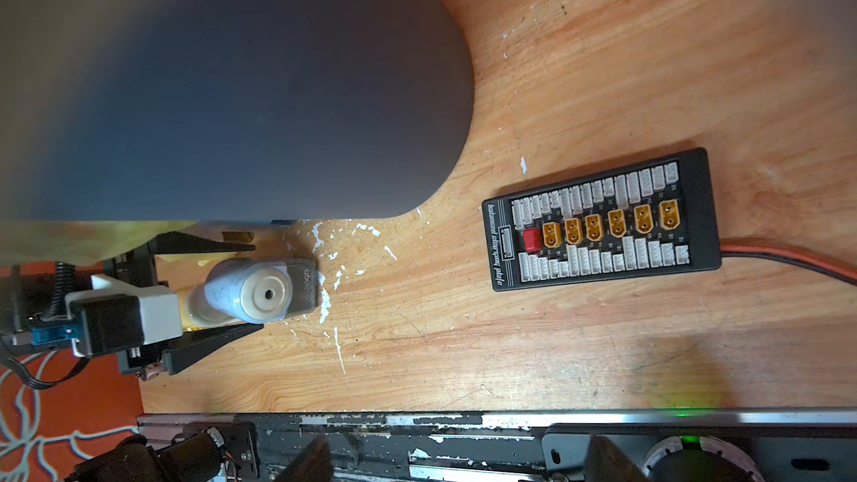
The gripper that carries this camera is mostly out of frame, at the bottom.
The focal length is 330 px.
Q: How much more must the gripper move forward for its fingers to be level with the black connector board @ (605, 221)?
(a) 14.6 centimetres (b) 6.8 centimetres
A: (a) 14.6 centimetres
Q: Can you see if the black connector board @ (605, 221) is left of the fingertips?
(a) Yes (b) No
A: (b) No
